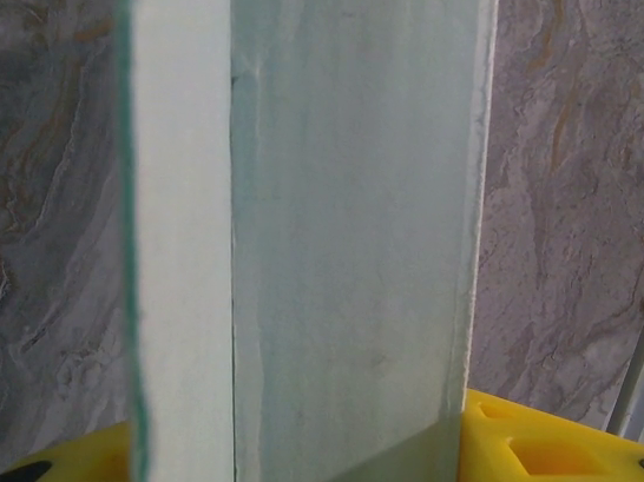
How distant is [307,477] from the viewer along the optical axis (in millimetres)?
73

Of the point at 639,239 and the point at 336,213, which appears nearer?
the point at 336,213

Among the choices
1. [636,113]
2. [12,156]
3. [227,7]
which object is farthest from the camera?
[636,113]

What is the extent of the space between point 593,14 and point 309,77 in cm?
16.2

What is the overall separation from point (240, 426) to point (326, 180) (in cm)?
4.0

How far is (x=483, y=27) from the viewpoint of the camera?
0.213 ft

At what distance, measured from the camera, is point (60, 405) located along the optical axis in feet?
0.567

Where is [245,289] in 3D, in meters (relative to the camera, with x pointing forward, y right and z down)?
(0.068, -0.011, 0.007)

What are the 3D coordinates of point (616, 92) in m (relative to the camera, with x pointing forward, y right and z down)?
(0.176, 0.115, -0.058)

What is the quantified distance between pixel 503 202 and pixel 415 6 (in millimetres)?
130

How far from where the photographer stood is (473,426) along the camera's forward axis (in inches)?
2.87

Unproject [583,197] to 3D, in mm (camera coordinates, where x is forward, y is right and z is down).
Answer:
(182, 105, -17)

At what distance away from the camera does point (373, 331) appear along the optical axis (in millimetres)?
70

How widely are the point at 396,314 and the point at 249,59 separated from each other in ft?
0.138

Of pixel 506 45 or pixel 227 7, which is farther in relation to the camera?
pixel 506 45

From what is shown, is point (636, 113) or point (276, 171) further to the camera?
point (636, 113)

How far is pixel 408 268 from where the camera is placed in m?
0.069

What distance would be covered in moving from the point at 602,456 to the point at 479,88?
0.179 feet

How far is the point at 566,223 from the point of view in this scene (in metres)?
0.183

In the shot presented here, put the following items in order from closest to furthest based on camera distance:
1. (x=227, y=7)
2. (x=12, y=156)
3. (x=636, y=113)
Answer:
(x=227, y=7), (x=12, y=156), (x=636, y=113)

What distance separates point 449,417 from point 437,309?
0.72 inches

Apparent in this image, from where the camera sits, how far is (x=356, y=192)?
6.7 centimetres

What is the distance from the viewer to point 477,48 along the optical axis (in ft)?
0.214
